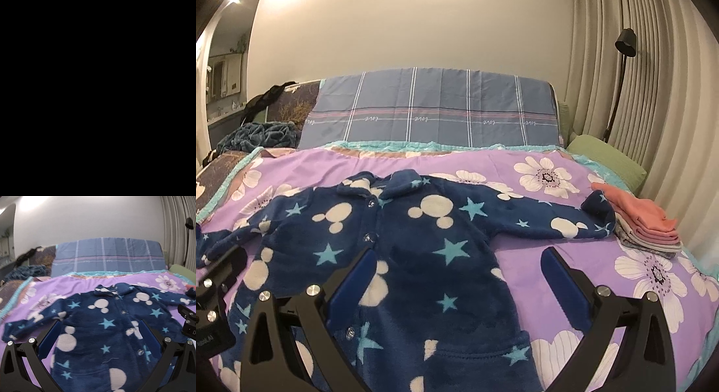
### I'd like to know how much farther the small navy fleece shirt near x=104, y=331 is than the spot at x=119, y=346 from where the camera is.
2.0 inches

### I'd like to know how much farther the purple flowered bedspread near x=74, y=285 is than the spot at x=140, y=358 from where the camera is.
21.1 inches

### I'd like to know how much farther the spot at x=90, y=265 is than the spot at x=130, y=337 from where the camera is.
28.4 inches

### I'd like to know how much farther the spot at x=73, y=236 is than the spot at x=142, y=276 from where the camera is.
14.9 inches

